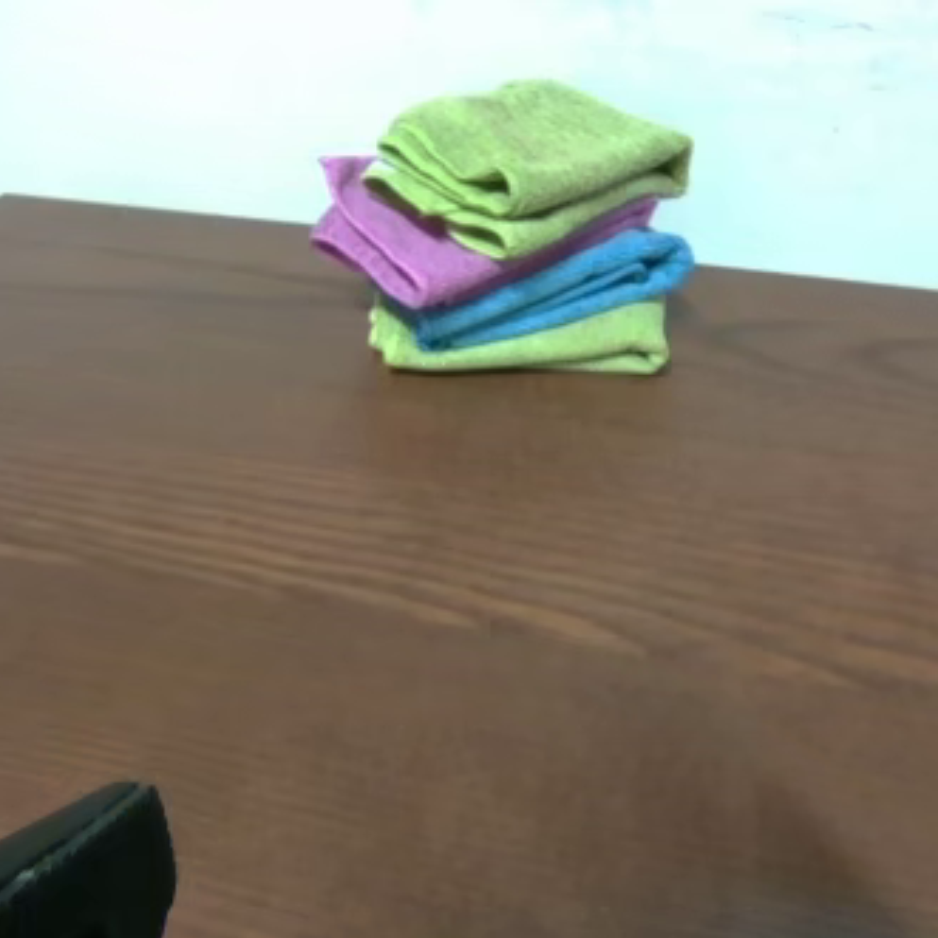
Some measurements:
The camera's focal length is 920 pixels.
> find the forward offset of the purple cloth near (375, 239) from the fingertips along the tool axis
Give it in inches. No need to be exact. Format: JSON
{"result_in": 15}
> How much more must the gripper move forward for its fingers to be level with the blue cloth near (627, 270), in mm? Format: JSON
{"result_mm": 416}
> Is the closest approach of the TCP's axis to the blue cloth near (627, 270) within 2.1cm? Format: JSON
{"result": false}
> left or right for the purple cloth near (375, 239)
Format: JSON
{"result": "left"}
